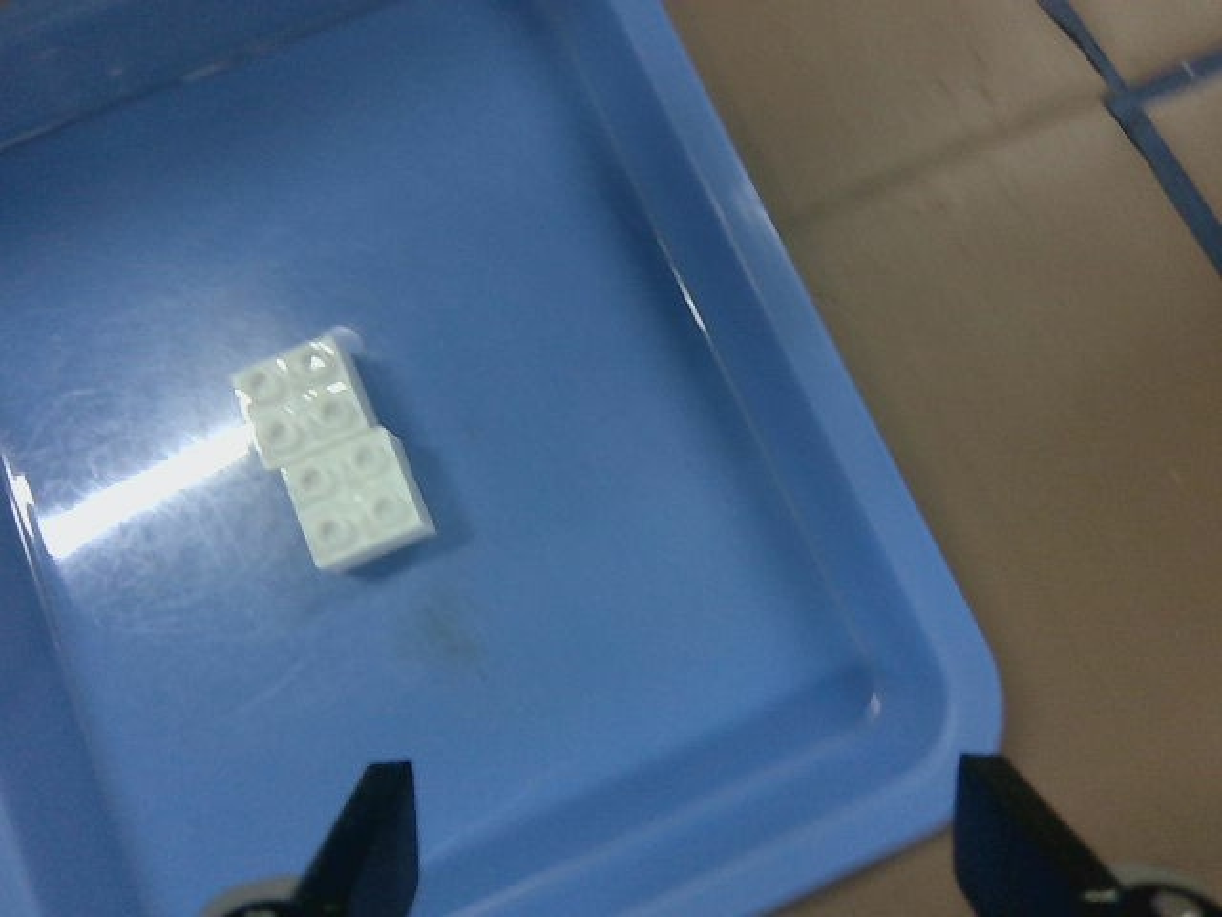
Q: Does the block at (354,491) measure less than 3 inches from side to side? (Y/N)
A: Y
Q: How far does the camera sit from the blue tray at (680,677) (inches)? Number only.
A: 10.3
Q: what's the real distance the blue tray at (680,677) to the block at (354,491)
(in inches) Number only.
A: 4.3
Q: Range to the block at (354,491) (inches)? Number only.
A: 10.0
